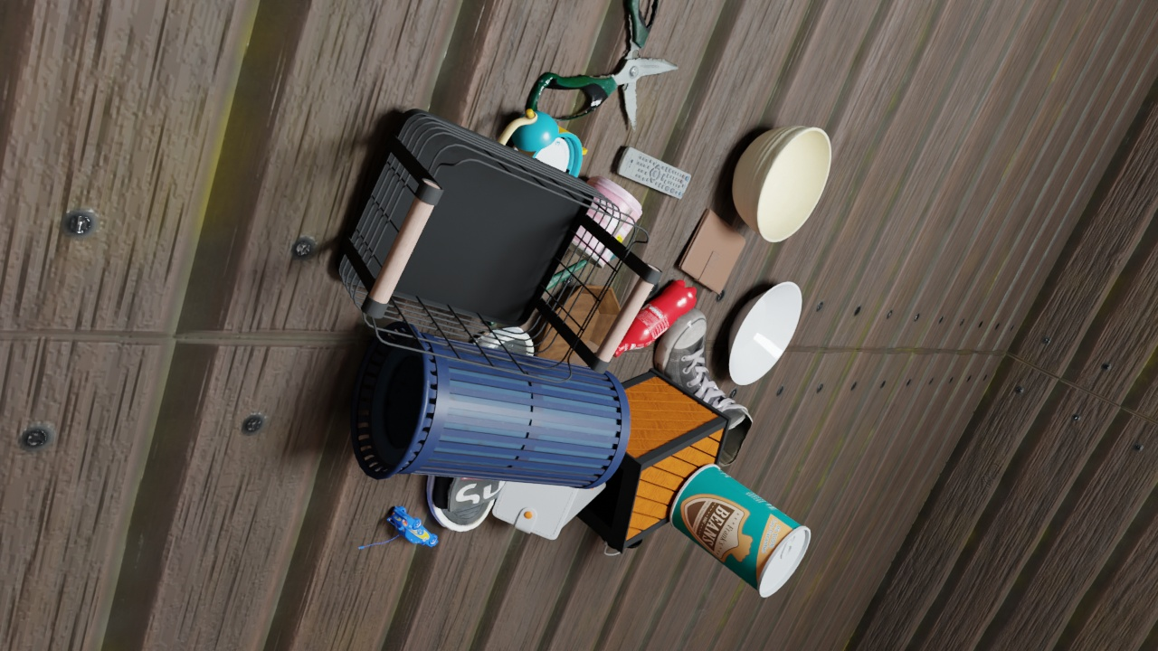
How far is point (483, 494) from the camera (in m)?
0.89
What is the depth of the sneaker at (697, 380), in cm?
115.3
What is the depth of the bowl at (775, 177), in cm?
106.7
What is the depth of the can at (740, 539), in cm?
104.6
